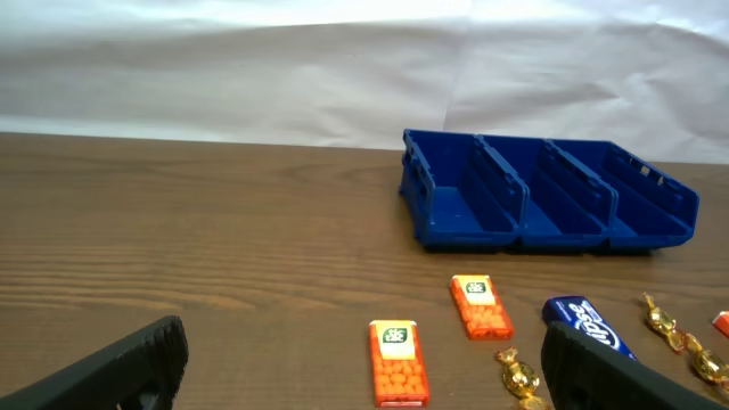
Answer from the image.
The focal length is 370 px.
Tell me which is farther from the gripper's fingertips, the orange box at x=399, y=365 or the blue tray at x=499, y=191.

The blue tray.

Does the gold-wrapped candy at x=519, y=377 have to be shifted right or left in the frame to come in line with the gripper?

Left.

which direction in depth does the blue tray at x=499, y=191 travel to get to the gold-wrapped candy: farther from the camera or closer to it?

Closer.

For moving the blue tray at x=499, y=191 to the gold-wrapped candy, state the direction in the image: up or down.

Down.

